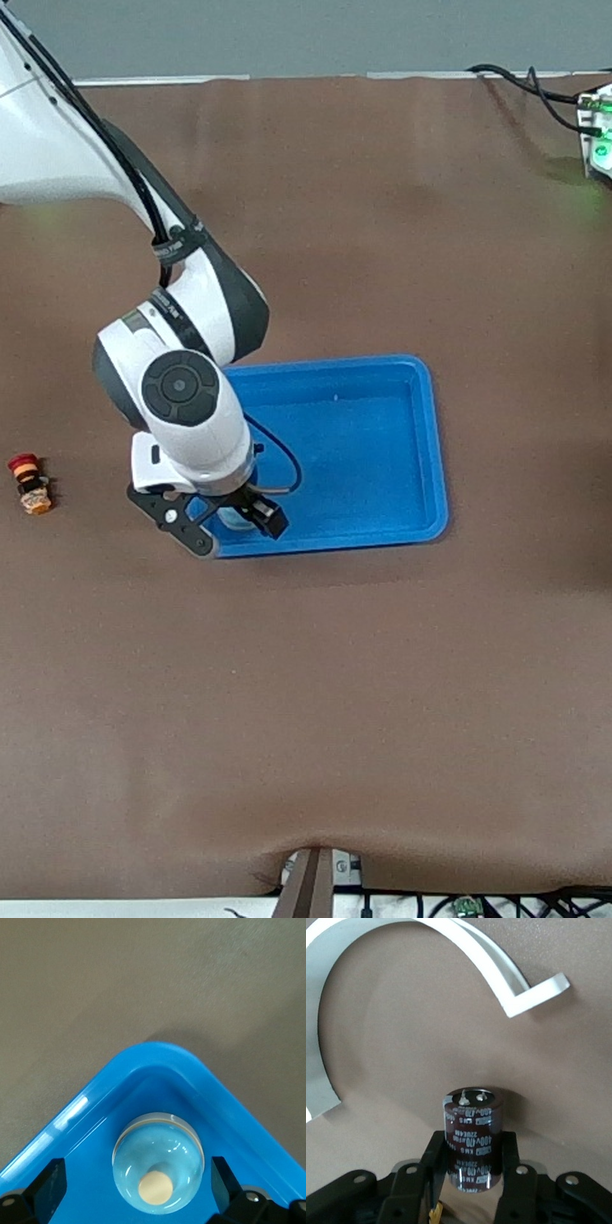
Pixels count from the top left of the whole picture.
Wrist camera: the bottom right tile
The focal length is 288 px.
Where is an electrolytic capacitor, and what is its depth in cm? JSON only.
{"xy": [472, 1137], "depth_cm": 13.4}
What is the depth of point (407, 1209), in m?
0.087
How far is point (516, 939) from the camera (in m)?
0.139
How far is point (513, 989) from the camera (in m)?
0.125
